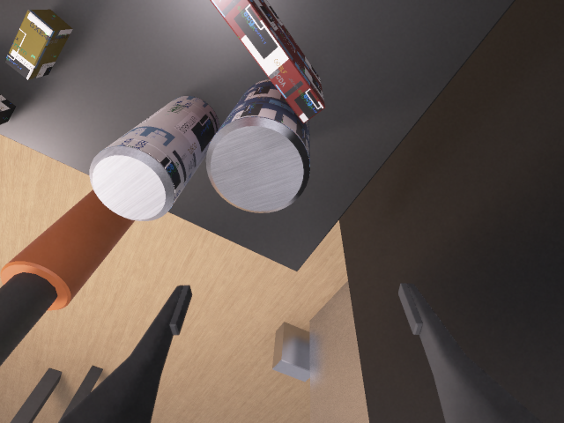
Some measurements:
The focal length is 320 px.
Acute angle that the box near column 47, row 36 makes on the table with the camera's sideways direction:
45 deg
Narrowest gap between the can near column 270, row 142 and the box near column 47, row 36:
151 mm
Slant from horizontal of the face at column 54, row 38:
89 deg
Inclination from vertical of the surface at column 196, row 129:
0 deg
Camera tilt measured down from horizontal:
57 deg
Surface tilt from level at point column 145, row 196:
0 deg
